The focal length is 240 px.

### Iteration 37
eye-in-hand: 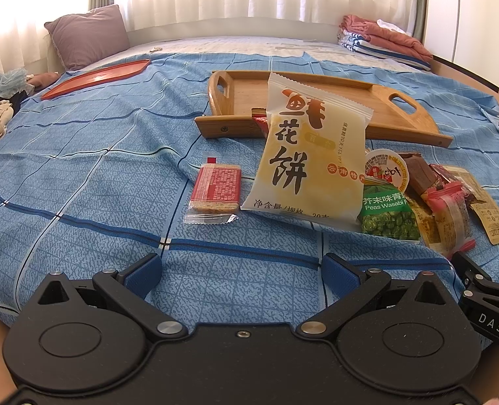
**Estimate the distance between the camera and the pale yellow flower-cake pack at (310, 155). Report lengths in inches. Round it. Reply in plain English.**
The pale yellow flower-cake pack at (310, 155) appears at a camera distance of 7 in.

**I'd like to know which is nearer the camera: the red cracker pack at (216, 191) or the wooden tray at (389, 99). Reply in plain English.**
Measured from the camera, the closer of the red cracker pack at (216, 191) and the wooden tray at (389, 99) is the red cracker pack.

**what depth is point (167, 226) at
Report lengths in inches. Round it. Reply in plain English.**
From where the picture was taken, point (167, 226) is about 7 in away.

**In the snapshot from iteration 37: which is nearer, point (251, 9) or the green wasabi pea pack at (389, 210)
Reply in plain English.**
Of point (251, 9) and the green wasabi pea pack at (389, 210), nearest the camera position is the green wasabi pea pack at (389, 210).

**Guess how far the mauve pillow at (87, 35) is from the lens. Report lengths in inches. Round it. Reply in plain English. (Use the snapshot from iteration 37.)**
Seen from the camera, the mauve pillow at (87, 35) lies at a depth of 37 in.


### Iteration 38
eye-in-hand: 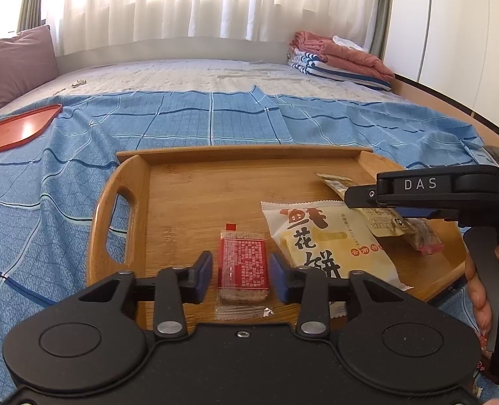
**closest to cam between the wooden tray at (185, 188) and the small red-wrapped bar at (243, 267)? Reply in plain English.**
In the depth comparison of the wooden tray at (185, 188) and the small red-wrapped bar at (243, 267), the closer one is the small red-wrapped bar.


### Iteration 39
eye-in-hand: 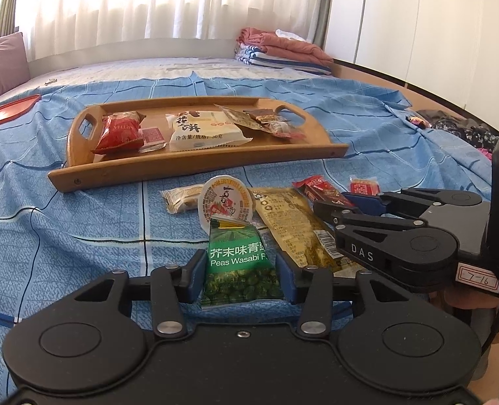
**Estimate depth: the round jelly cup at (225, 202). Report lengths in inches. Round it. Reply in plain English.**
The image puts the round jelly cup at (225, 202) at a depth of 7 in.

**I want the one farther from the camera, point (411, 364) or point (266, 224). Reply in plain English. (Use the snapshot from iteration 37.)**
Between point (411, 364) and point (266, 224), the one lying at greater depth is point (266, 224).


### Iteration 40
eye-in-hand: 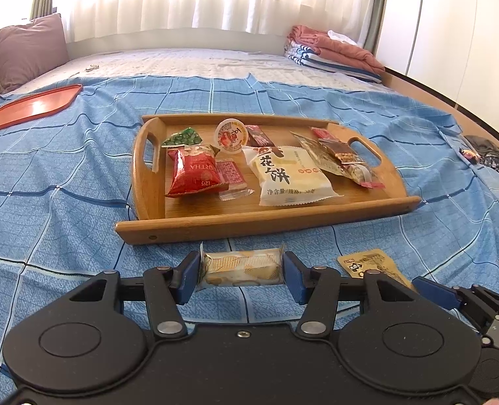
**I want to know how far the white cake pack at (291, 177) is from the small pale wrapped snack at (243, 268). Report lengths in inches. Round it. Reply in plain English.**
distance from the white cake pack at (291, 177) to the small pale wrapped snack at (243, 268) is roughly 6 in

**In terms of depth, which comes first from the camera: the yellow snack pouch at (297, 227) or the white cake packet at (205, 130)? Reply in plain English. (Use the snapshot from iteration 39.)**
The yellow snack pouch at (297, 227) and the white cake packet at (205, 130) differ in depth, and the closer of them is the yellow snack pouch.

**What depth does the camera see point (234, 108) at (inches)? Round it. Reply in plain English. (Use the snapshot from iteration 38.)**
Point (234, 108) has a depth from the camera of 18 in.

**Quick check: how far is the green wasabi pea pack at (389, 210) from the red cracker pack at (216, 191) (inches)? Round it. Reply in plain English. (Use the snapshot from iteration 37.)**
The straight-line distance between the green wasabi pea pack at (389, 210) and the red cracker pack at (216, 191) is 5 in.

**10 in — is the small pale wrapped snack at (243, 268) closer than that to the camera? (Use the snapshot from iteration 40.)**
Yes.

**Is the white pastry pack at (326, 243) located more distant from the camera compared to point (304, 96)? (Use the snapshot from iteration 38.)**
No.

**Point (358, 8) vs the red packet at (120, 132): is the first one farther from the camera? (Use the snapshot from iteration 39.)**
Yes.

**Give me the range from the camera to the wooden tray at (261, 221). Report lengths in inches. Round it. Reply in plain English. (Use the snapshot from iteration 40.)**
The distance from the camera to the wooden tray at (261, 221) is 9 in.

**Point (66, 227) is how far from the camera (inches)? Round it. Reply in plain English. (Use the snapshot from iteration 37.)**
From where the picture was taken, point (66, 227) is about 6 in away.

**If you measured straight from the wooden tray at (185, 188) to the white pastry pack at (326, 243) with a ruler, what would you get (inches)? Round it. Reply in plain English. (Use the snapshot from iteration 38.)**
The actual distance between the wooden tray at (185, 188) and the white pastry pack at (326, 243) is close to 6 in.

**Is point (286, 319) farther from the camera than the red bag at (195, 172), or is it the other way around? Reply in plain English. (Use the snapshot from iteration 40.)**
In terms of distance to the camera, between point (286, 319) and the red bag at (195, 172) the larger belongs to the red bag at (195, 172).

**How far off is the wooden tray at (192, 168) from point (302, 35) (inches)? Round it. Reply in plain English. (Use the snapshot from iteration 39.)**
Taking depth into account, point (302, 35) and the wooden tray at (192, 168) are 75 in apart.

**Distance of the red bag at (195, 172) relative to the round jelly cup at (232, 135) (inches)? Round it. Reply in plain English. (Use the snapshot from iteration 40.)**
A string stretched from the round jelly cup at (232, 135) to the red bag at (195, 172) would measure 4 in.

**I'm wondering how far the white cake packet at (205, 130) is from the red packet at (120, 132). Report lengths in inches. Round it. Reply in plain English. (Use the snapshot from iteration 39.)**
The white cake packet at (205, 130) lies at a distance from the red packet at (120, 132) of about 4 in.

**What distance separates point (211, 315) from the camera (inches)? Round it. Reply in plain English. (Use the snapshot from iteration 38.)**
Looking through the camera, point (211, 315) is about 6 in away.

